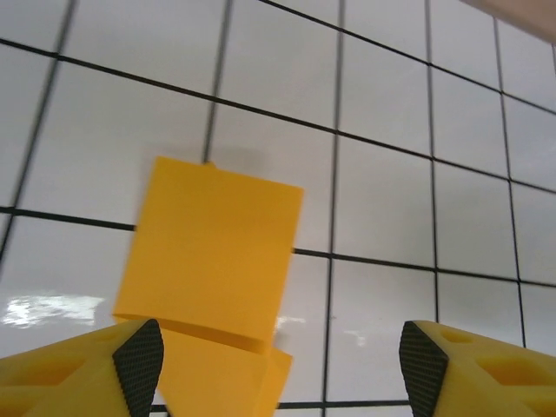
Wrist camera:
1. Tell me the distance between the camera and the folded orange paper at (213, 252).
roughly 20.8 centimetres
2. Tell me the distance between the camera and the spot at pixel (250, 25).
roughly 26.9 centimetres
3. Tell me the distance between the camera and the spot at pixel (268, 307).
roughly 20.3 centimetres
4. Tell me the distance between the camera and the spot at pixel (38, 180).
roughly 19.6 centimetres
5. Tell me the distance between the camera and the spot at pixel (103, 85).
roughly 22.0 centimetres
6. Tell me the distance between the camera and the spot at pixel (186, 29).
roughly 24.9 centimetres
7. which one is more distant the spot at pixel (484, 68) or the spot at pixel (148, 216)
the spot at pixel (484, 68)
